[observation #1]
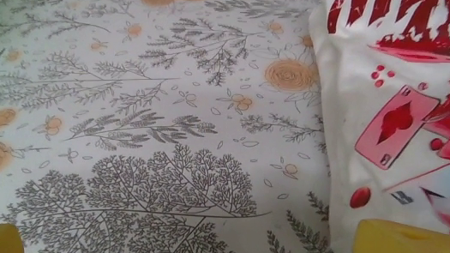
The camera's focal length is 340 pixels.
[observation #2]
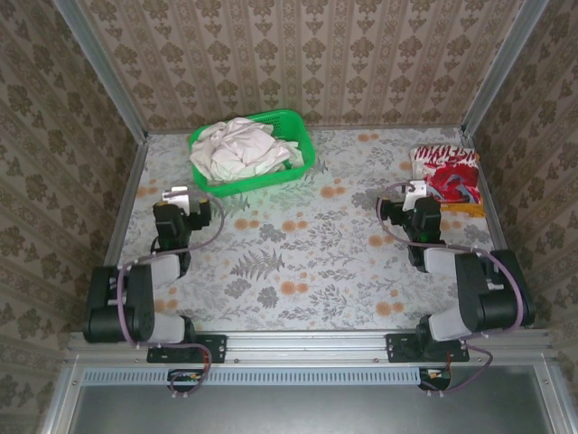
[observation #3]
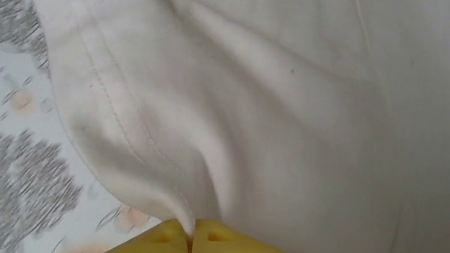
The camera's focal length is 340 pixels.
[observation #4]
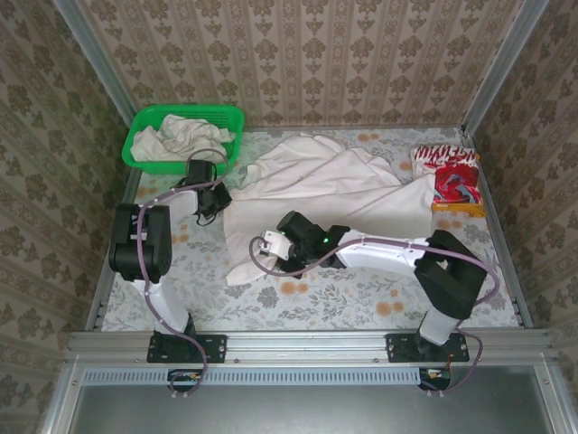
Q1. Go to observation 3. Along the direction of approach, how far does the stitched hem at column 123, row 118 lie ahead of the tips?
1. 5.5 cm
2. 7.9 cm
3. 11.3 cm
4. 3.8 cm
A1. 1

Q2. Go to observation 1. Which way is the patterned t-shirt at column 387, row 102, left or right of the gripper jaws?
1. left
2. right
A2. 2

